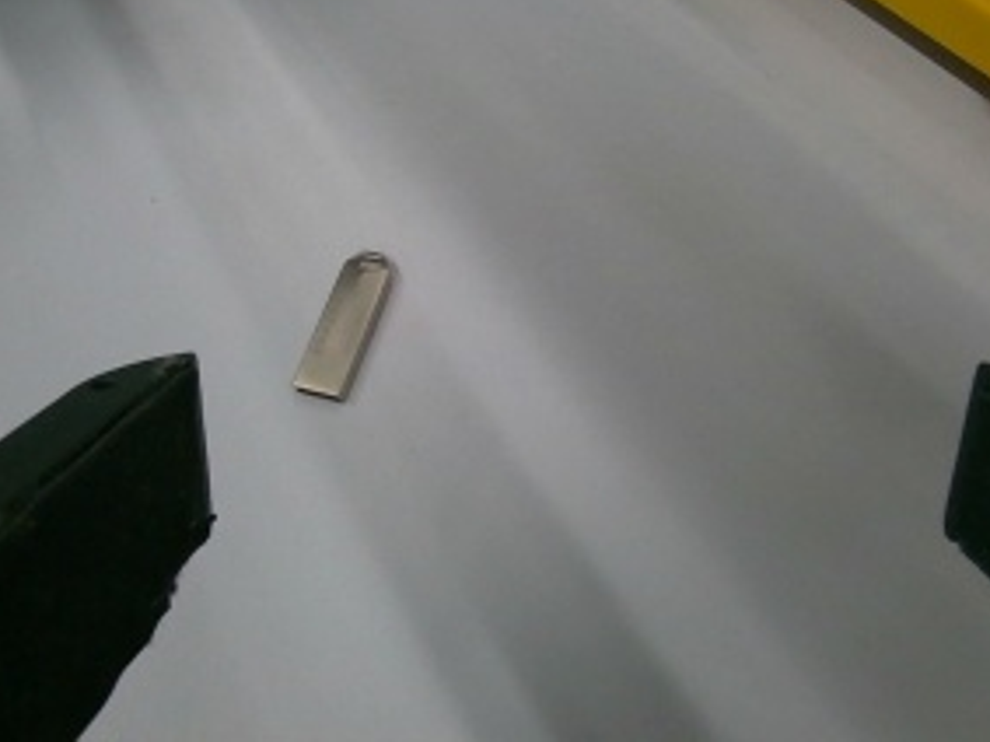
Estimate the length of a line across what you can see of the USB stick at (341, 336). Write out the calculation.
Actual span ~ 3.9 cm
Edges: (317, 394), (376, 252)
Apparent span = sqrt((376 - 317)**2 + (394 - 252)**2) = 154 px
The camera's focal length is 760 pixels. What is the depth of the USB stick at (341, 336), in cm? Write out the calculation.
Depth = focal length * actual span / apparent span = 760 * 3.9 / 154 = 19.2 cm
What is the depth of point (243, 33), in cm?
24.2
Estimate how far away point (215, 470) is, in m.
0.174
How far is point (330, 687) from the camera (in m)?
0.150
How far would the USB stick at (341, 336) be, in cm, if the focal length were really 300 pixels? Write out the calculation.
Depth = focal length * actual span / apparent span = 300 * 3.9 / 154 = 7.6 cm
